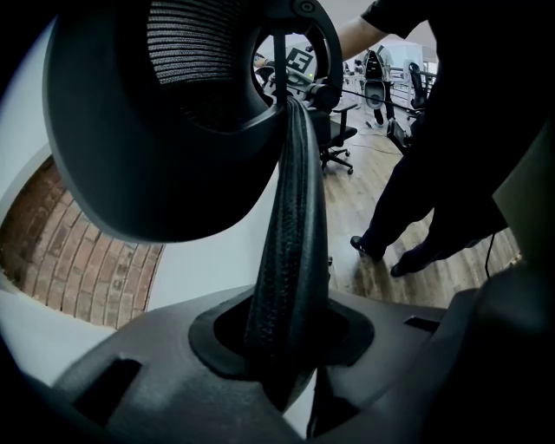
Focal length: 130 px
The estimated depth of point (356, 206) from the camera is 1.12 m.
As far as I can tell, point (196, 248) is 0.45 m from the camera.
The z-distance from the camera to point (366, 218) is 1.03 m.
In this photo, of point (362, 143) and point (210, 280), the one closer to the camera is point (210, 280).
The 3D distance between point (205, 286) and point (362, 143) comes to 2.33 m.
In camera coordinates, point (205, 286) has a depth of 0.34 m.
In this image, the depth of point (228, 277) is roughly 0.34 m.
